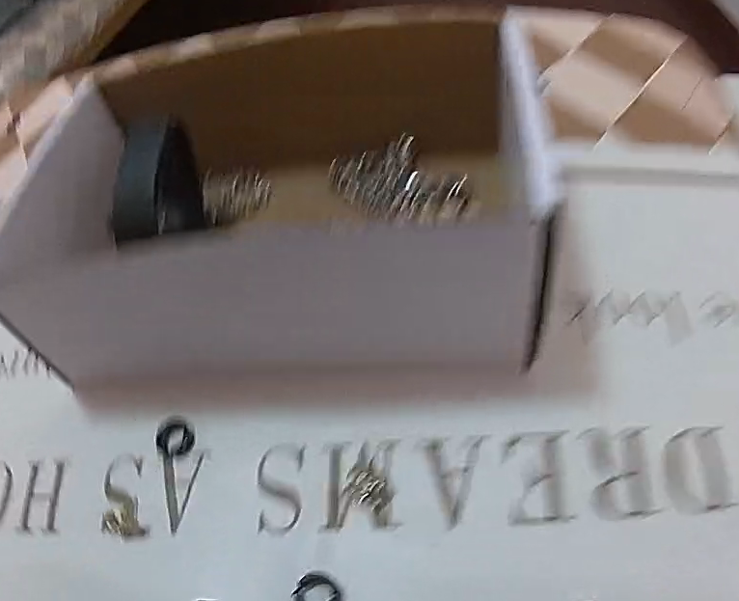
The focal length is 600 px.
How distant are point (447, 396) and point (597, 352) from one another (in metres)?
0.055

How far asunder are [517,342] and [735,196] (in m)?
0.148

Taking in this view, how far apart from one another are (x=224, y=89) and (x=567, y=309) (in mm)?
167

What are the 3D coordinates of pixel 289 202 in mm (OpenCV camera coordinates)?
(-34, -44, 259)

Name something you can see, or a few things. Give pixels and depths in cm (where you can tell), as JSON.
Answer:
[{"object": "white box", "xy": [303, 325], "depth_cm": 17.9}, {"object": "black round case", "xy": [153, 180], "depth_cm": 20.7}, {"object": "dark ring", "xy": [317, 595]}]

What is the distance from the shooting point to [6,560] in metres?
0.178

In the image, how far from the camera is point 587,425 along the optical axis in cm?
17.7

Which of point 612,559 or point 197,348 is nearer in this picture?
point 612,559

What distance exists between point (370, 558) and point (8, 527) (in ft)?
0.471

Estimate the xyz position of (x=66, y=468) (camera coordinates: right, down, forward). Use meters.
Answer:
(-0.116, 0.057, 0.198)

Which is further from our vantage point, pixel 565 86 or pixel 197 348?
pixel 565 86

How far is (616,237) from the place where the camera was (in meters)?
0.224

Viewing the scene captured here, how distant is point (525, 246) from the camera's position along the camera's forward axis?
0.481 feet

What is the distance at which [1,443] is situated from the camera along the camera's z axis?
0.692ft

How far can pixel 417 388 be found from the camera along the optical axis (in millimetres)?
194

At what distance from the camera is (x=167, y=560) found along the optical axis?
0.556 feet

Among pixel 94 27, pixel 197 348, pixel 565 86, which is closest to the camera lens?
pixel 197 348

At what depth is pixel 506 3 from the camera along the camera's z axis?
53.28 inches
